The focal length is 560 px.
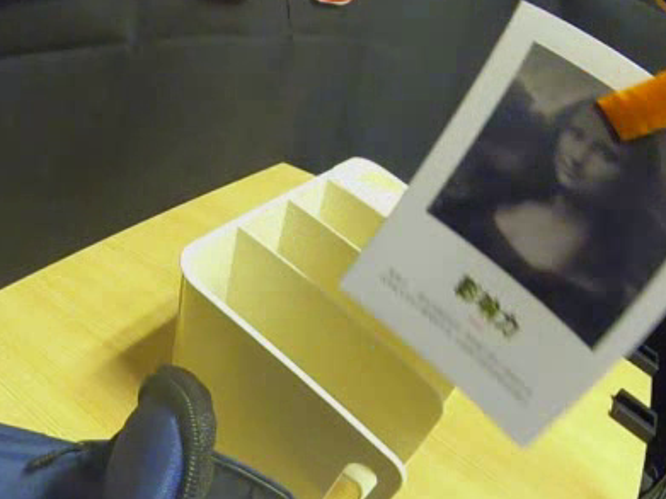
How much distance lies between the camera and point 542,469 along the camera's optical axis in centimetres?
57.8

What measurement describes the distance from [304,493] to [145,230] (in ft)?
1.585

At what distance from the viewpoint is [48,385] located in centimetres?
46.7

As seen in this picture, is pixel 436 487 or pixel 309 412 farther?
pixel 436 487

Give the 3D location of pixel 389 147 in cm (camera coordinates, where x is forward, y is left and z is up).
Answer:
(143.3, -16.4, 30.3)

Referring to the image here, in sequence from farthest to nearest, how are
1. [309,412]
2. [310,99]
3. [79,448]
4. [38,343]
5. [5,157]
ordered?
[310,99]
[38,343]
[5,157]
[309,412]
[79,448]

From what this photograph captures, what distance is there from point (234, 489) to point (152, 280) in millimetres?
395

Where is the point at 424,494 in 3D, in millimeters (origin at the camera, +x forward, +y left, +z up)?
(490, -109, -257)

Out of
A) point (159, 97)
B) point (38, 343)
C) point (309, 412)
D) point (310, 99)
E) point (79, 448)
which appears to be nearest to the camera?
point (79, 448)

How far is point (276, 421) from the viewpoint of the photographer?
1.320 ft

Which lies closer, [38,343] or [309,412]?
[309,412]

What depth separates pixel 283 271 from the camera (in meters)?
0.469

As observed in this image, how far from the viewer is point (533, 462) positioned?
0.581 m

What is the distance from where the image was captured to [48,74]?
0.427m

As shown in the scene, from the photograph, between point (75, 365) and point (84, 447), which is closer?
point (84, 447)

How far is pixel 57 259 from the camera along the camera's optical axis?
617 mm

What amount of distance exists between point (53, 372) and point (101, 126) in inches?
12.08

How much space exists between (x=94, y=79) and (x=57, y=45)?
0.242 ft

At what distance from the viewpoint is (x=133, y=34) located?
49.7 cm

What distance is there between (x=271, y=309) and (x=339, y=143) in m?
0.847

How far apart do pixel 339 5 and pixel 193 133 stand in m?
0.392

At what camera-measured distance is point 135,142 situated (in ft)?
2.031

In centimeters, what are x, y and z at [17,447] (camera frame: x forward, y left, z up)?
(29.4, 20.5, -14.8)
